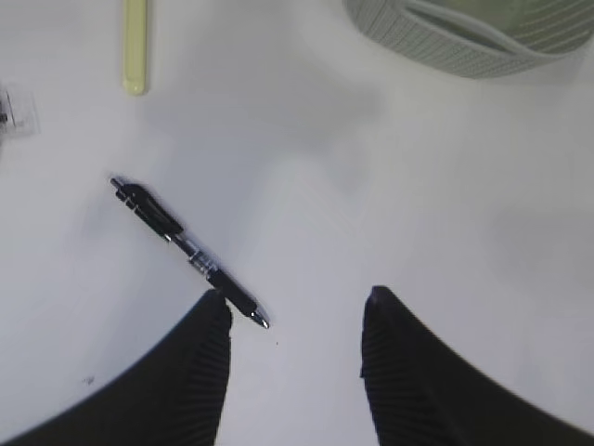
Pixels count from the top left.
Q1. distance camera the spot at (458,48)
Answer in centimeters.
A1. 27.4 cm

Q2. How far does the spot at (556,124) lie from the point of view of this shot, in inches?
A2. 13.8 in

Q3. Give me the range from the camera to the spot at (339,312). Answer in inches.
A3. 12.9 in

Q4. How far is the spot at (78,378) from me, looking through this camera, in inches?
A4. 12.1 in

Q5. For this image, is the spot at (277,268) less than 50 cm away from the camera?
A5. yep

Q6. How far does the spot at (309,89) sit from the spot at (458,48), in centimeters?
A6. 10.5 cm

